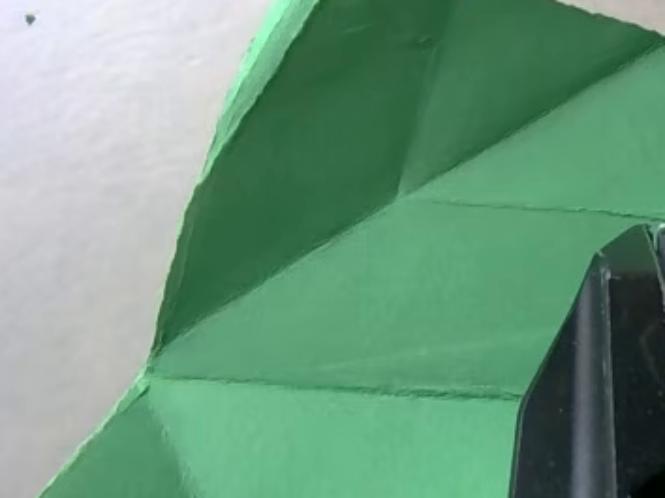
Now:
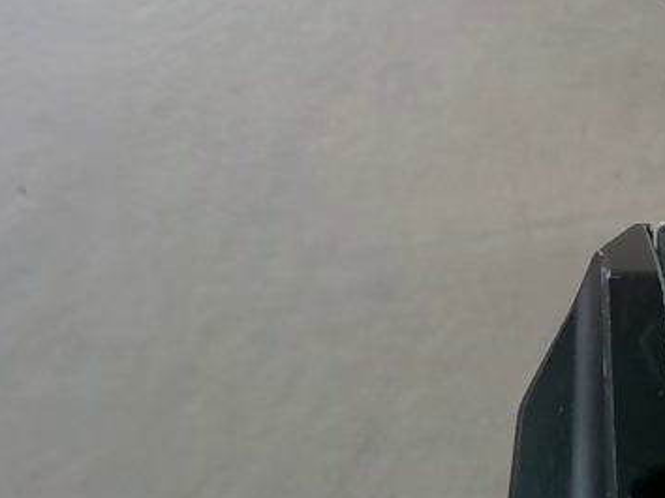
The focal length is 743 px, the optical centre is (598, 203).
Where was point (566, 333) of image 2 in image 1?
on the gripper
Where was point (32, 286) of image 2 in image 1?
out of view
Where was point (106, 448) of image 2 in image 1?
out of view
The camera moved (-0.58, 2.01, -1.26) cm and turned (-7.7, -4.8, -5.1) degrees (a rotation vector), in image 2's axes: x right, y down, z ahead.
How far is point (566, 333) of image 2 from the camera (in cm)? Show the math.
Match in image 1: it moves with the camera, so can't triangulate
Depth by eye ≈ 7.5 cm
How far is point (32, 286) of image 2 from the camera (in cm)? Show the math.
Match in image 1: out of view, so can't triangulate
Depth by eye ≈ 11.3 cm
